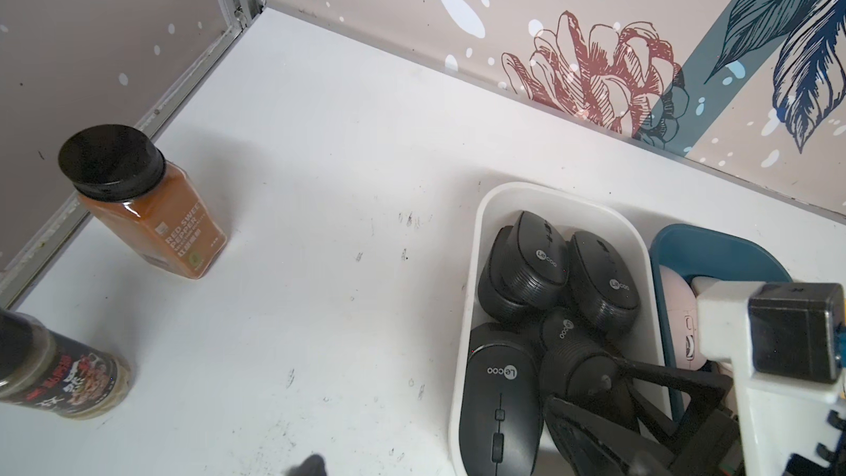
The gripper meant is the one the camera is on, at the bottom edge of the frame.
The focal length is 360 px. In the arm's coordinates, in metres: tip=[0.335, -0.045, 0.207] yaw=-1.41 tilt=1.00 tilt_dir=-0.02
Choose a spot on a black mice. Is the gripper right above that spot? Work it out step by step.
Black mice: at (501, 410)
Where the gripper would land: (404, 474)
Error right in the image: about 0.055 m
Error up in the image: about 0.036 m
Image right, in the arm's axes = (cos(yaw), sin(yaw)) = (cos(-1.41), sin(-1.41)) = (0.160, -0.987)
Image up, in the arm's axes = (-sin(yaw), cos(yaw)) = (0.987, 0.160)
Move = error right * image right + error up * image up = 0.055 * (0.160, -0.987) + 0.036 * (0.987, 0.160) = (0.044, -0.049) m
Goal = tip + move = (0.335, -0.045) + (0.044, -0.049) = (0.379, -0.094) m
Distance to move = sqrt(0.044^2 + (-0.049)^2) = 0.066 m
Lined up (within 0.02 m)? 0.066 >= 0.02, so no
